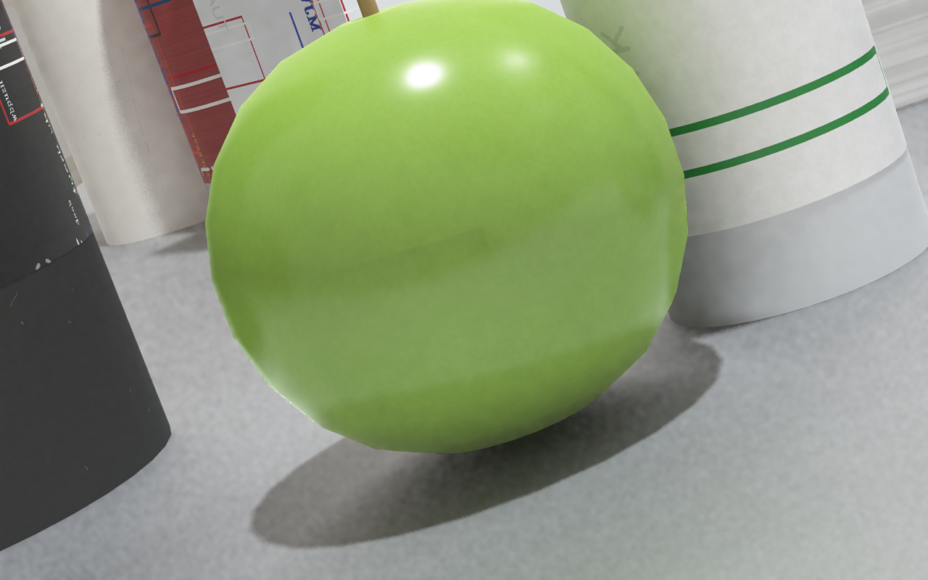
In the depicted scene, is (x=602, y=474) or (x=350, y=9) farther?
(x=350, y=9)

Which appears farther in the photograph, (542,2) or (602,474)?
(542,2)

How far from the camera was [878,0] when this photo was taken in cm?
45.0

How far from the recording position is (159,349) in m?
0.489

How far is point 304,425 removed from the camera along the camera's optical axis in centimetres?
36.7

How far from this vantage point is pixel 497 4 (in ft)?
0.987

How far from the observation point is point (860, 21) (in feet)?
1.085

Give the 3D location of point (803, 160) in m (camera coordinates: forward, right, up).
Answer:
(0.323, 0.051, 0.019)

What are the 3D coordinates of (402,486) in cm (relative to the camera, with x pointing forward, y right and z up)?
(31.0, -0.9, -2.8)

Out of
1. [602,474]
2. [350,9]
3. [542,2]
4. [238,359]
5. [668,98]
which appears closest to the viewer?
[602,474]

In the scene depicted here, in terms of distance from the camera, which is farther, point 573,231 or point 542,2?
point 542,2

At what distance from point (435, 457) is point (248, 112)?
5.9 centimetres

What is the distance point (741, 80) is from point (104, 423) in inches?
5.03

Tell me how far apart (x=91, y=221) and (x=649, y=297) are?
1.744ft

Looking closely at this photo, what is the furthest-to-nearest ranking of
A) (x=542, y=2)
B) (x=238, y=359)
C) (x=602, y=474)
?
(x=542, y=2), (x=238, y=359), (x=602, y=474)

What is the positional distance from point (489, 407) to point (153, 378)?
0.591ft

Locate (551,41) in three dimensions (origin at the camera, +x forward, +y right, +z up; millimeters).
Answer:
(294, 12, 34)

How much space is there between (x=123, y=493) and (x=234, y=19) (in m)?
0.212

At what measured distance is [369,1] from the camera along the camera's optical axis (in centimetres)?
30.6

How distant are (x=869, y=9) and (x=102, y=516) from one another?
0.197 metres

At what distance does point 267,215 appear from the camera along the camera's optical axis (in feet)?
0.948

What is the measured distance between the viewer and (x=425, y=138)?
0.922 feet

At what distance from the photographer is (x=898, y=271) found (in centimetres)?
32.9
